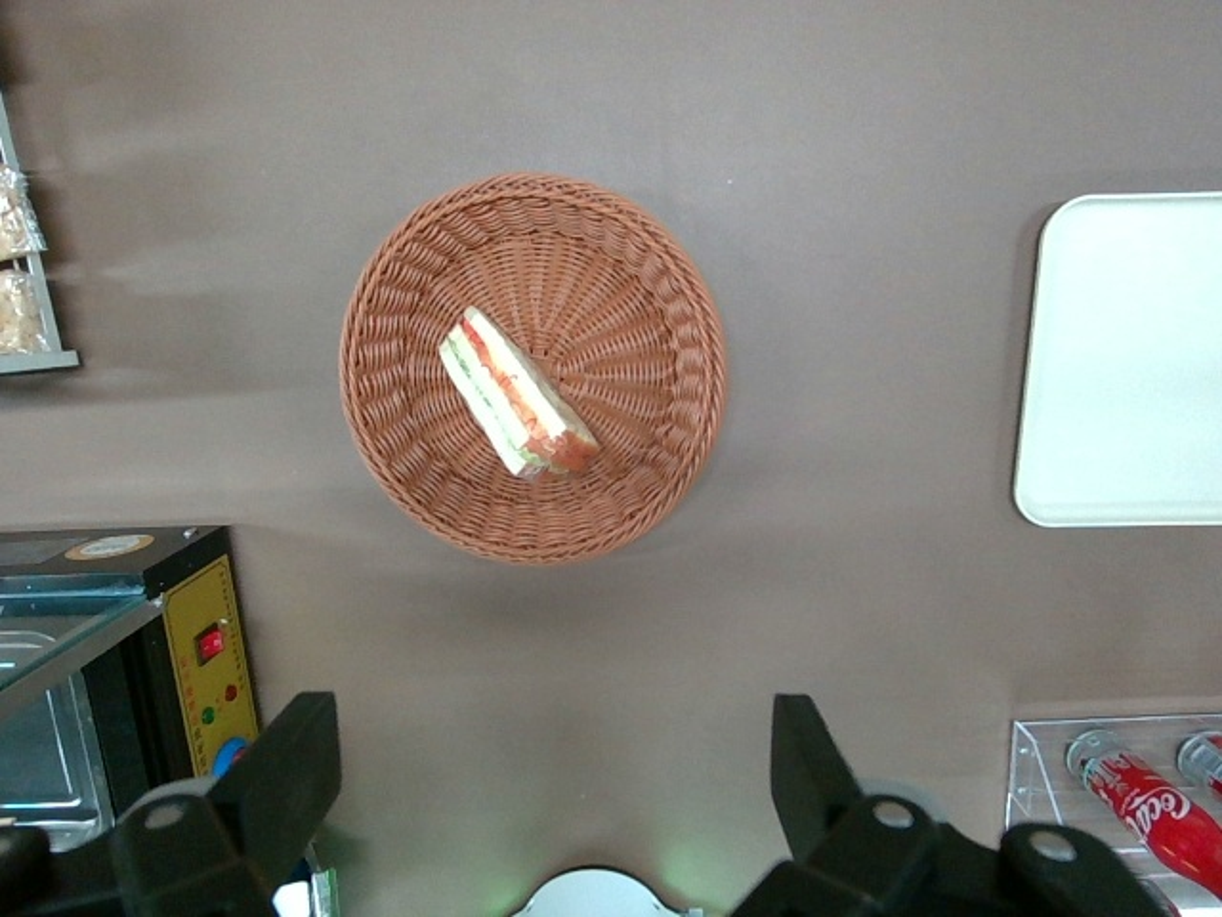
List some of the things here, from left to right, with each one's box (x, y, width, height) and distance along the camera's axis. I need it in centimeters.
gray rack: [0, 94, 80, 280]; 60.0 cm
packaged bread: [0, 269, 50, 86]; 59.6 cm
brown wicker basket: [340, 174, 386, 390]; 58.3 cm
wrapped sandwich: [439, 308, 159, 170]; 50.5 cm
clear plastic bin: [1006, 714, 216, 203]; 68.5 cm
white tray: [1014, 193, 208, 334]; 60.3 cm
red cola bottle: [1065, 730, 157, 168]; 56.3 cm

